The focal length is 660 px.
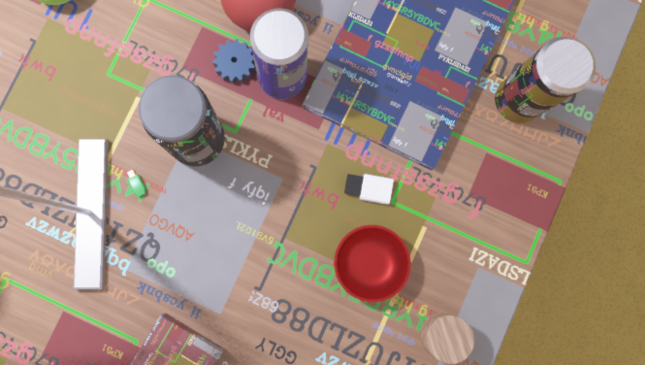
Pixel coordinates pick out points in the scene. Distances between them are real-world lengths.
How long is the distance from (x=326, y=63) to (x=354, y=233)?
0.608 feet

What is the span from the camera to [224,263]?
2.286ft

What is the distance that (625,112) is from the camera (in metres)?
1.374

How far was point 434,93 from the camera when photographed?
712 millimetres

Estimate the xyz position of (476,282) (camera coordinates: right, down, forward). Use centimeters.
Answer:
(16.3, 10.6, 70.5)

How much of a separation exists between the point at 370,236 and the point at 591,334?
819mm

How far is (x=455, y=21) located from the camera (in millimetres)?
722

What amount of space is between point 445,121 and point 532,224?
145 millimetres

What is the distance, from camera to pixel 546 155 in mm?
725

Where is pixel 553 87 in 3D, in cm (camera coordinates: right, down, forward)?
(20.6, -8.4, 59.8)

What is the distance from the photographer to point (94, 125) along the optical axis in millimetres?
709

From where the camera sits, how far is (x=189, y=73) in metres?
0.721

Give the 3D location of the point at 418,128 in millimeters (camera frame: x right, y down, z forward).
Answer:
(102, -57, 706)

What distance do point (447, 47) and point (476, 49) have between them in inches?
1.24

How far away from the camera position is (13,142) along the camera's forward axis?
70.3cm

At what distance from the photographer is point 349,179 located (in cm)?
70.3
